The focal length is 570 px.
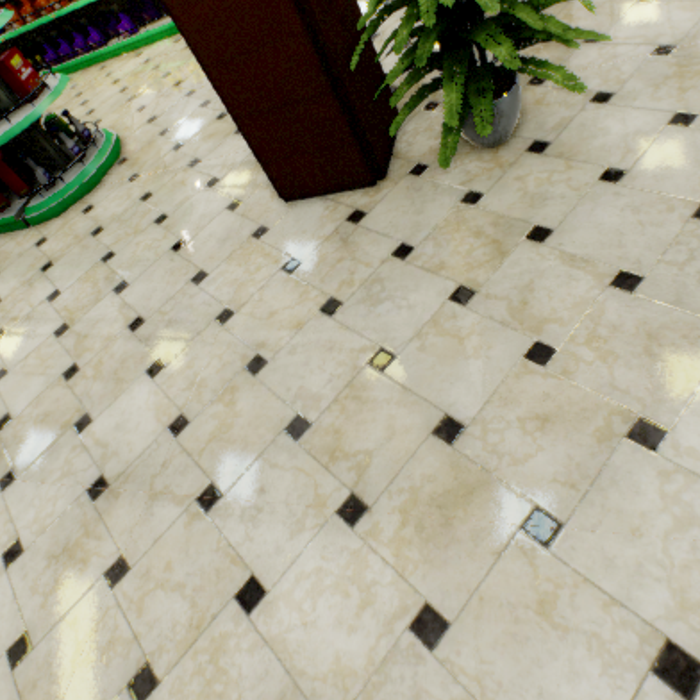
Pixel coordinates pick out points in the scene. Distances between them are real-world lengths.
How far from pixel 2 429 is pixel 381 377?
7.18 feet

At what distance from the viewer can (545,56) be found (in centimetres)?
326

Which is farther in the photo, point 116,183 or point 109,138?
point 109,138

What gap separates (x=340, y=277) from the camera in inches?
111

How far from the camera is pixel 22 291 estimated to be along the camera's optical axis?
13.1 ft

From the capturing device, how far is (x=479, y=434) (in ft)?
6.81

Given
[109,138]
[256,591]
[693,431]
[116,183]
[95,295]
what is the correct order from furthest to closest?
[109,138], [116,183], [95,295], [256,591], [693,431]

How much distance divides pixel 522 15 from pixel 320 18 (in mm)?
894

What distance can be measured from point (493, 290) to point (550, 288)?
0.74ft

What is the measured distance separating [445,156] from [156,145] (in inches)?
124

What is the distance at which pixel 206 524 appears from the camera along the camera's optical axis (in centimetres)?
229

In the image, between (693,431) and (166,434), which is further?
(166,434)

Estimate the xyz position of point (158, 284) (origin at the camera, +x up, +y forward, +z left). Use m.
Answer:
(0.41, 3.39, 1.17)

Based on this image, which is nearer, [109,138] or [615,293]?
[615,293]

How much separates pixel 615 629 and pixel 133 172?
440 centimetres

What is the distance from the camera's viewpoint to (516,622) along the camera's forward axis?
1724mm

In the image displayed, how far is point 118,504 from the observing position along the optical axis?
8.24 ft

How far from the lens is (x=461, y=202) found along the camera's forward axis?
2.79 m

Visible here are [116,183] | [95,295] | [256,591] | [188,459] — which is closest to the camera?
[256,591]

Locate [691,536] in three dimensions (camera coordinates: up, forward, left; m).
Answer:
(-0.49, 1.68, -0.93)

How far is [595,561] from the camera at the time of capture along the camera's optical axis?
1733mm

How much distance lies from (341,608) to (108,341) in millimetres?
2074

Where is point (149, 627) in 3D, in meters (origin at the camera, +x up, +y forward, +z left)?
(-0.96, 2.14, 0.71)
